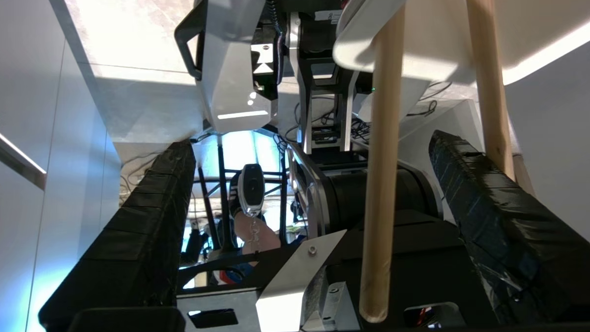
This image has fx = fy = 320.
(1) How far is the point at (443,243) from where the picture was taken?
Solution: About 14.7 in from the camera.
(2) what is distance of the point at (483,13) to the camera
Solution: Its depth is about 4.0 in.
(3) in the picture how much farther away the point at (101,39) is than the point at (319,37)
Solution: My estimate is 8.0 in.
